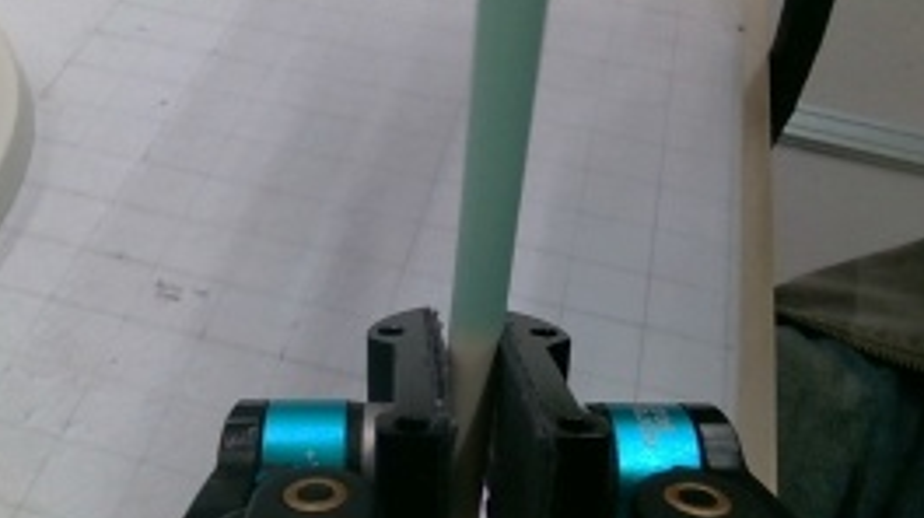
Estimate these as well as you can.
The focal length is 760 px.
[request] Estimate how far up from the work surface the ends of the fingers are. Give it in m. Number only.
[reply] 0.082
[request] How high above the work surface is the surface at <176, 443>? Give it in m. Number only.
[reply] 0.000
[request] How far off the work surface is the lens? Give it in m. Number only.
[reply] 0.179
